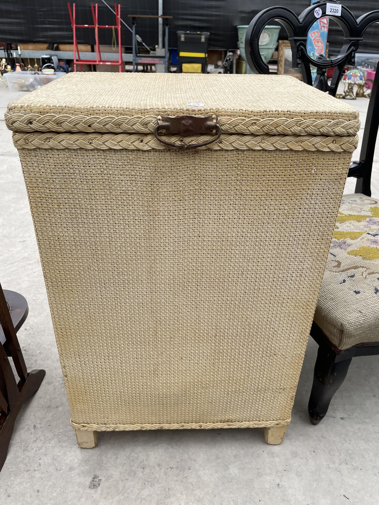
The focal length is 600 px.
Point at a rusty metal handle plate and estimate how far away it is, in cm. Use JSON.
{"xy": [187, 129], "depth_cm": 82.4}
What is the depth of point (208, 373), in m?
1.06
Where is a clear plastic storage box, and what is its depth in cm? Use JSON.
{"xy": [29, 80], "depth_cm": 445.1}
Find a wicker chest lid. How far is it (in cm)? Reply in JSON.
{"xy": [182, 98], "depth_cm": 89.6}
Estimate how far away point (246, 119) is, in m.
0.83
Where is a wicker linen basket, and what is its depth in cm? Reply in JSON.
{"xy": [183, 240], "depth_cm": 91.9}
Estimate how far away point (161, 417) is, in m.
1.10
